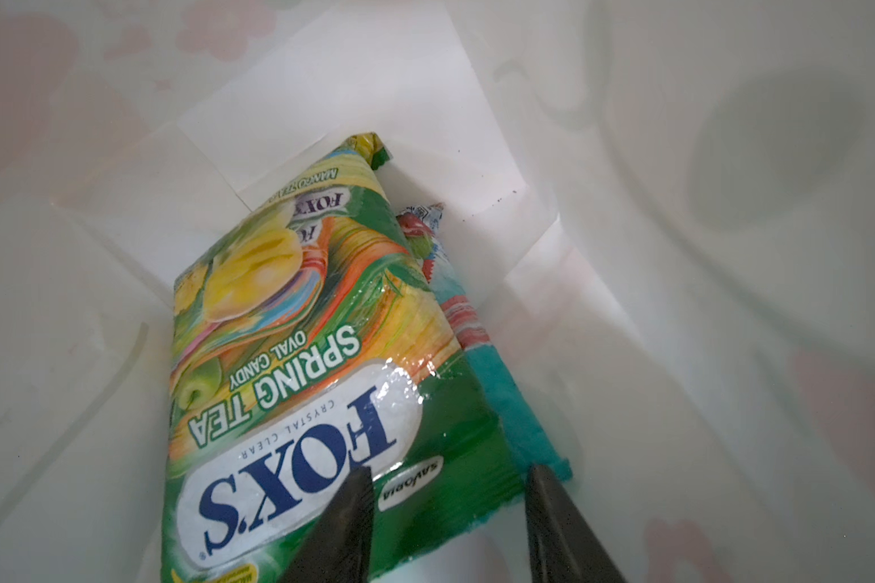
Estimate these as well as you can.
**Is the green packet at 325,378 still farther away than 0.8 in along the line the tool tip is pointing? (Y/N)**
Y

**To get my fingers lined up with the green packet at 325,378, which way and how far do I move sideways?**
4 cm to the left, approximately.

